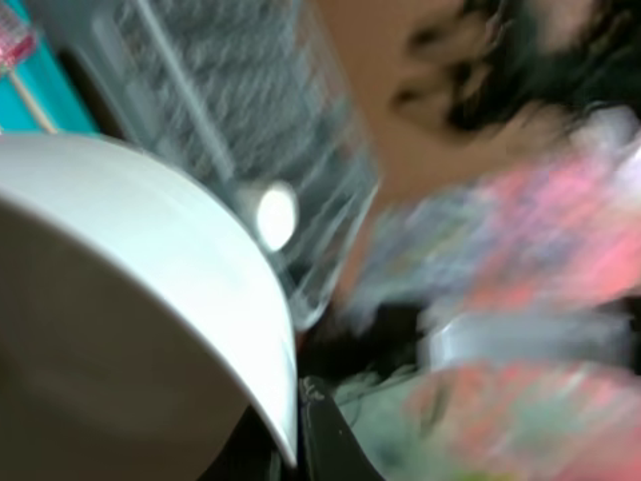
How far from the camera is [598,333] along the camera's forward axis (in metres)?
0.449

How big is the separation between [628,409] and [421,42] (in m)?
1.212

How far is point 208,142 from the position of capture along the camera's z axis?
356 millimetres

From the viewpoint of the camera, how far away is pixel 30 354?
0.119 m

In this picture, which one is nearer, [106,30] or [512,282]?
[106,30]

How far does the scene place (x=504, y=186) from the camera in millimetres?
976

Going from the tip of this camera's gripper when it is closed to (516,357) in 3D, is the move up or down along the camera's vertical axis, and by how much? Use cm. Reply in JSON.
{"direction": "down", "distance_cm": 9.1}

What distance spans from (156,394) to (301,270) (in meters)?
0.404

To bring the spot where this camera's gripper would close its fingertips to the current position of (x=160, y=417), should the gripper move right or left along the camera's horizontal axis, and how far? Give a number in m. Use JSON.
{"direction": "left", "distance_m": 0.041}

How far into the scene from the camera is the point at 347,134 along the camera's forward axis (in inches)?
32.05

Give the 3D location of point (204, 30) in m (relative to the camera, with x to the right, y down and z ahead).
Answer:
(-0.152, -0.276, 0.559)

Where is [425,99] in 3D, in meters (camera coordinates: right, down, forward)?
(0.101, -0.137, 0.427)

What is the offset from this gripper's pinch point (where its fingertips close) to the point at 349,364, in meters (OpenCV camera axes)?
(0.040, 0.111, 0.418)

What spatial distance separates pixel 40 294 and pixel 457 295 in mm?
1090

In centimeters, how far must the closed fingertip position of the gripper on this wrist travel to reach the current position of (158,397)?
5.4

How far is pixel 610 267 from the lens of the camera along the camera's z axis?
3.263 feet

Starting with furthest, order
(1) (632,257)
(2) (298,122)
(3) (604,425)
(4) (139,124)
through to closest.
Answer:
(3) (604,425)
(1) (632,257)
(2) (298,122)
(4) (139,124)

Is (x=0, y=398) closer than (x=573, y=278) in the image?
Yes

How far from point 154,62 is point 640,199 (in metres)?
0.985

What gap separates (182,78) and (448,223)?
0.817 m

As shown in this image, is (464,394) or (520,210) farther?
(464,394)

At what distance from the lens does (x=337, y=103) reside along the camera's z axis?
80.0 centimetres

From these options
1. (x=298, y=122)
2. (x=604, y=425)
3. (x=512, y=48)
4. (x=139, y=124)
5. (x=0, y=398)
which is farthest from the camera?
(x=604, y=425)

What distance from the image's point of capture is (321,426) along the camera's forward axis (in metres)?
0.068

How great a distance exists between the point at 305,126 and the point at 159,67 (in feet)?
1.459

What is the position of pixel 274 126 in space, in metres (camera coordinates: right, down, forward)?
(-0.072, -0.175, 0.664)

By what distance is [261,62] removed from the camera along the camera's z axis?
677mm
